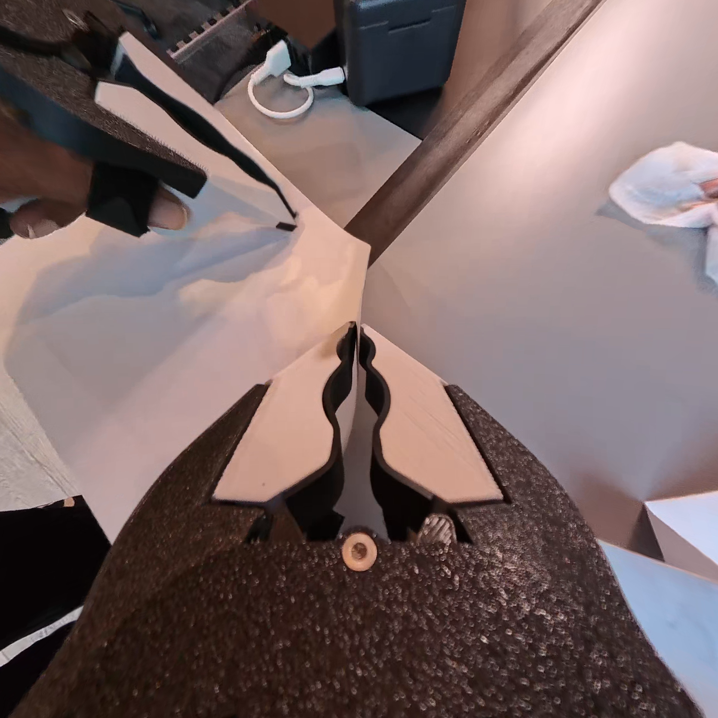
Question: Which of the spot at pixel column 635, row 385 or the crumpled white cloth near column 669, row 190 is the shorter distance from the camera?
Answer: The spot at pixel column 635, row 385.

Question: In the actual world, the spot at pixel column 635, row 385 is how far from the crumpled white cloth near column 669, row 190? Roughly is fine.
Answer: 135 millimeters.

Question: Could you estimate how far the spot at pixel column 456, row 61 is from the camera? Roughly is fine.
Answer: 229 millimeters.

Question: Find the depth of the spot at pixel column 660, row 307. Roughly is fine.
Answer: 178 millimeters.

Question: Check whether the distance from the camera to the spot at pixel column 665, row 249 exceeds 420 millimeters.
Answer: No.

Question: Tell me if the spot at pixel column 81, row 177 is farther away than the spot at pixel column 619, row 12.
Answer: No.

